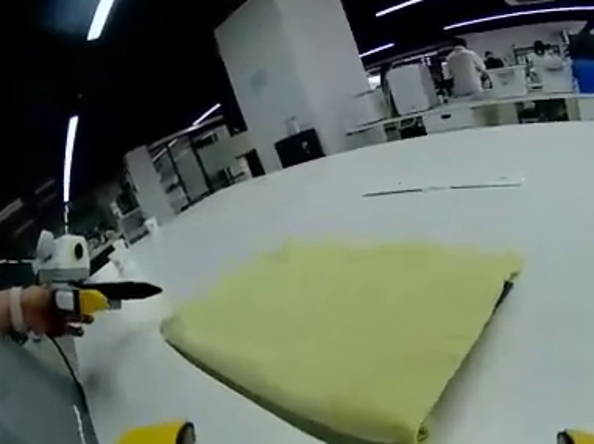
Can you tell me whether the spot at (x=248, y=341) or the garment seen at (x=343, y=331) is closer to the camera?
the garment seen at (x=343, y=331)

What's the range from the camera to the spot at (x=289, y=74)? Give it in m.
2.92 m

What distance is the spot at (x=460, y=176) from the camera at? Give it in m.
0.50 m

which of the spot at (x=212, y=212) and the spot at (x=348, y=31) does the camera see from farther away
the spot at (x=348, y=31)

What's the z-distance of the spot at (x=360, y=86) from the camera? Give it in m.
3.32 m

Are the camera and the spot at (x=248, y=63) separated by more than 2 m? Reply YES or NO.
YES

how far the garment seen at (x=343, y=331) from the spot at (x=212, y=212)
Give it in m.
1.06 m

